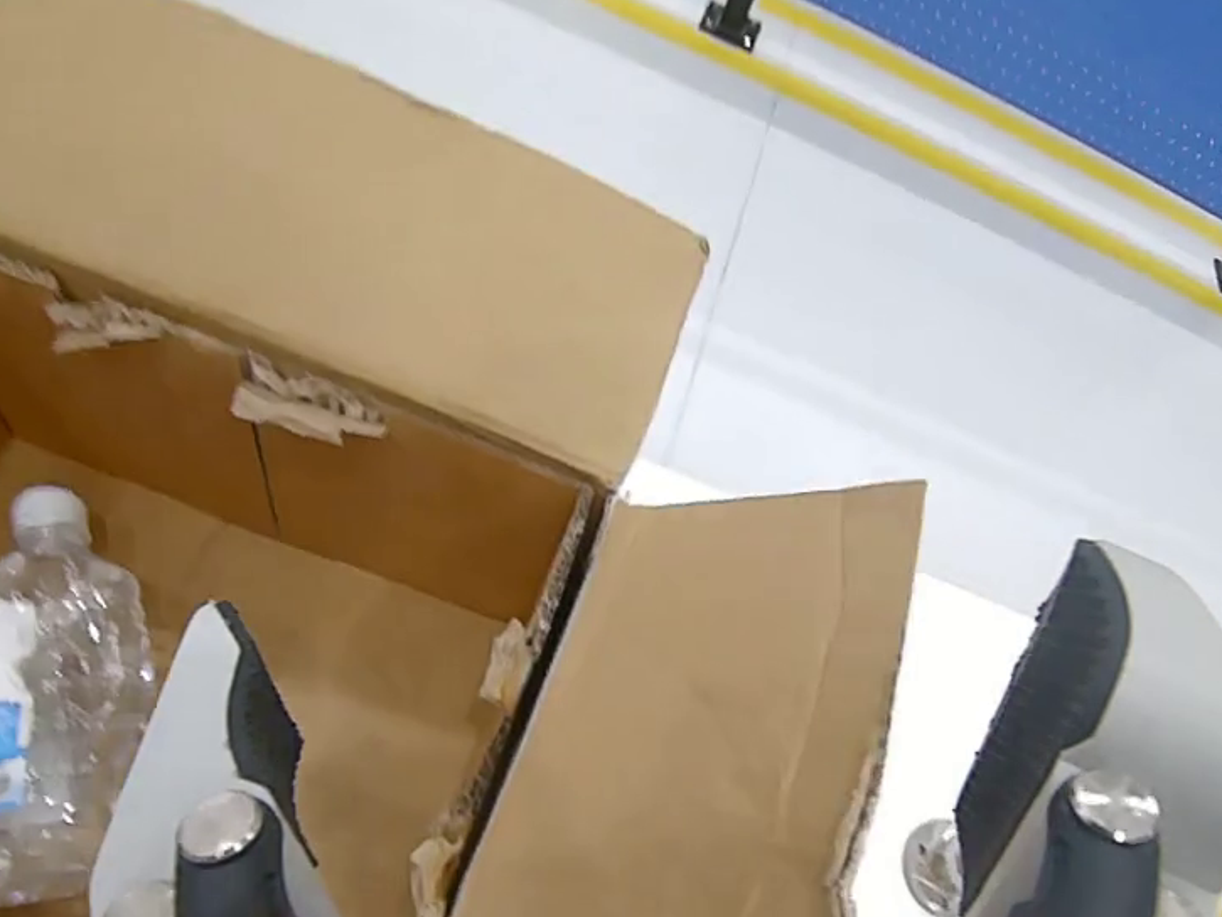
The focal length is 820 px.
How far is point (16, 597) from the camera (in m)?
0.342
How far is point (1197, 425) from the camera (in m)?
1.783
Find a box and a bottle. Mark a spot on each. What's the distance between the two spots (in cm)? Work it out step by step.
Box: at (339, 354), depth ≈ 30.7 cm
Bottle: at (54, 664), depth ≈ 33.9 cm
Offset across the image ≈ 18.1 cm
Depth offset = 33.9 − 30.7 = 3.2 cm
Total distance = √(offset across the image² + depth offset²) = √(18.1² + 3.2²) = 18.4 cm
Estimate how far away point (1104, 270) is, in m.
1.969
